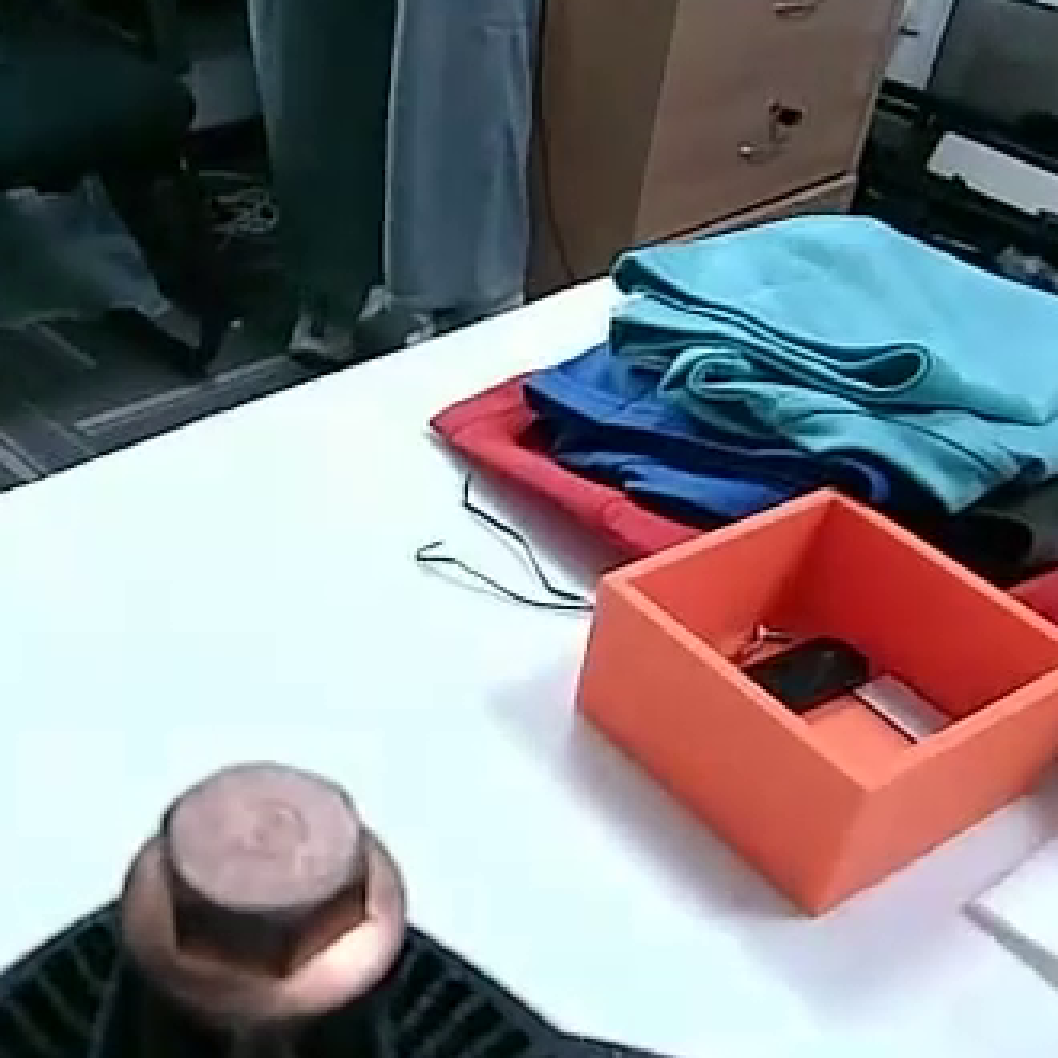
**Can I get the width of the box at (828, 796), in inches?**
About 4.6 in.

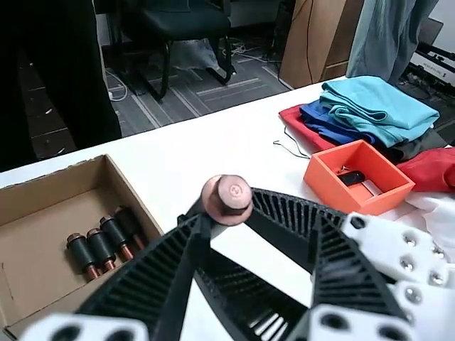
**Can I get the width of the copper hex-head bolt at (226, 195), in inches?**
About 0.8 in.

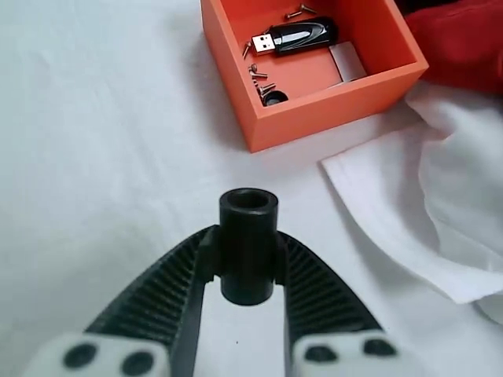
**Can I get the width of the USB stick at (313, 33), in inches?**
About 0.8 in.

